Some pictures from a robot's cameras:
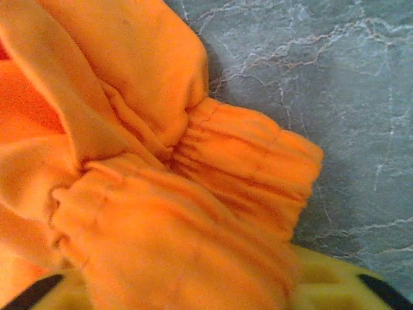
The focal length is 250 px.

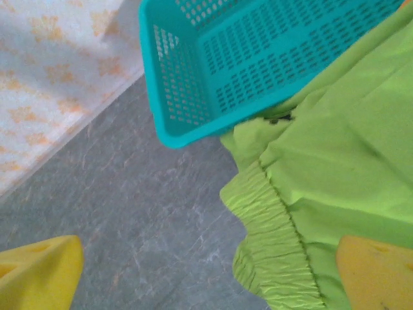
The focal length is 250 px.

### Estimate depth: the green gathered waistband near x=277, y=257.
196 millimeters.

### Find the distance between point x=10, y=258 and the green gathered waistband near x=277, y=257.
174 millimeters.

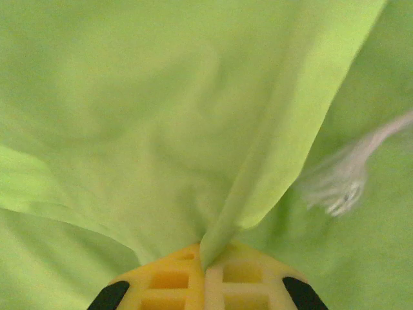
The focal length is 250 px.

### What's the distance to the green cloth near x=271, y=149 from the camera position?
125 millimeters.

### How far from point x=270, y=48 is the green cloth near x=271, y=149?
51 millimeters.

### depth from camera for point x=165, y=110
134 millimeters.

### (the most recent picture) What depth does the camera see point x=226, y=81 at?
128 millimeters.

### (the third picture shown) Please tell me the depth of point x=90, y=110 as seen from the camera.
144 millimeters.

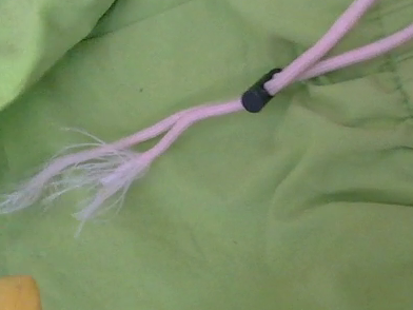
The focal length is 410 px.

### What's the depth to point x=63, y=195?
235 millimeters.

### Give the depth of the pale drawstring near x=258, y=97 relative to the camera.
157 millimeters.

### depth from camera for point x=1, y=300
85 millimeters.

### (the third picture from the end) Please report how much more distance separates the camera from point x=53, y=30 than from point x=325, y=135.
235 millimeters.

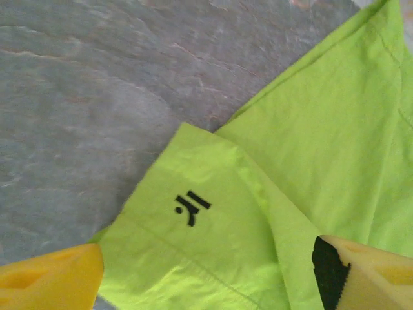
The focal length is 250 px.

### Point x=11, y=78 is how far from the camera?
224 millimeters.

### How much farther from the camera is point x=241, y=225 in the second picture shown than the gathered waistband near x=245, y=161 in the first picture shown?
263 millimeters.

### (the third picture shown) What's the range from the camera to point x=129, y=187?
139 millimeters.

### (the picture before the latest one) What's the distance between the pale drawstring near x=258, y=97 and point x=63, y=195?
133 millimeters.

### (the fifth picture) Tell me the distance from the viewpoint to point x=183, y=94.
254 millimeters.

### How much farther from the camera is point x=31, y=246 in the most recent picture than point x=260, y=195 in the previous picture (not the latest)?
46 millimeters.

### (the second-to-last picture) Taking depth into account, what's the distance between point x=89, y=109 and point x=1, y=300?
144 millimeters.

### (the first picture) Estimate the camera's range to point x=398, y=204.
78 millimeters.

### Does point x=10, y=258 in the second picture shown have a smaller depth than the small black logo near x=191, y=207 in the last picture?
Yes.

